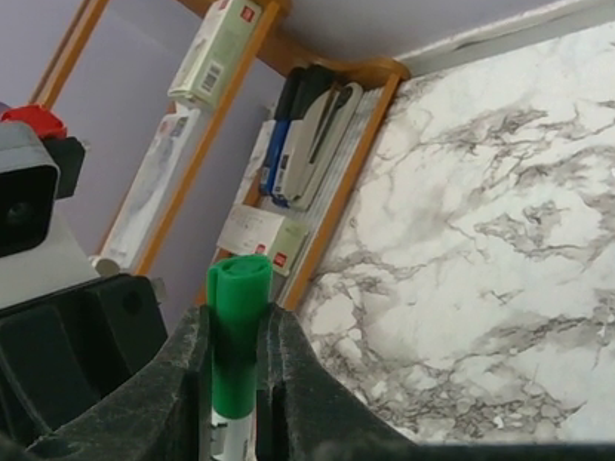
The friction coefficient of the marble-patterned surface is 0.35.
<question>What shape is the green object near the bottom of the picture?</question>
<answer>It is roughly a cylinder.</answer>
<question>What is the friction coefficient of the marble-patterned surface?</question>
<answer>The friction coefficient of the marble-patterned surface is 0.35.</answer>
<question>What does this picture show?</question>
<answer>A gripper's dark fingers are around a green cylindrical piece, with a marble-patterned surface and a wooden-edged rack of items behind it.</answer>
<question>Which is closer to the camera if you compare pixel (x=270, y=91) and the dark green cap at (x=236, y=329)?</question>
<answer>The dark green cap at (x=236, y=329).</answer>
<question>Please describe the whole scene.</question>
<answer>The view is tilted, with a white and grey marble-patterned surface filling the right side and a pale purple wall behind. A wooden-framed rack on the left holds small boxes and some slim dark and grey items. In the foreground, black gripper fingers are on either side of a bright green cylindrical piece.</answer>
<question>Give the depth of pixel (x=397, y=384) relative to the camera.</question>
<answer>49.7cm.</answer>
